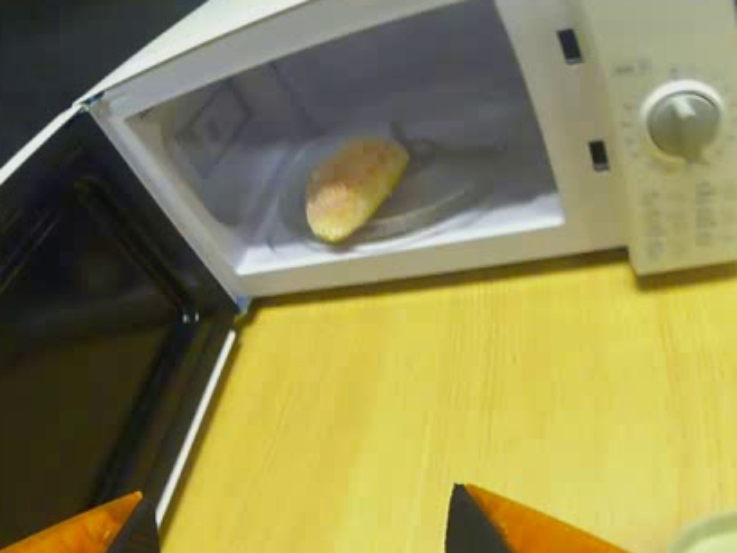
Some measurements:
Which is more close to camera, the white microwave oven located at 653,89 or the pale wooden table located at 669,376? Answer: The white microwave oven
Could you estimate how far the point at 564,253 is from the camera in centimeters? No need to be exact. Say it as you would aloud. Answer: Forty centimetres
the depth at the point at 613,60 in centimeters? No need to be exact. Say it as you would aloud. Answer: Twenty-four centimetres
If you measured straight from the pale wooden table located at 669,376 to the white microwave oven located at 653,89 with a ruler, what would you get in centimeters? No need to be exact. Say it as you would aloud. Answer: Seventeen centimetres
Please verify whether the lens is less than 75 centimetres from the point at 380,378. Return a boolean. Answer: True
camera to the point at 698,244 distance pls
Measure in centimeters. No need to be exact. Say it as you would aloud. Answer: Thirty-one centimetres
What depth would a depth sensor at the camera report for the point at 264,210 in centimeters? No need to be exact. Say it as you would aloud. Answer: Forty-nine centimetres
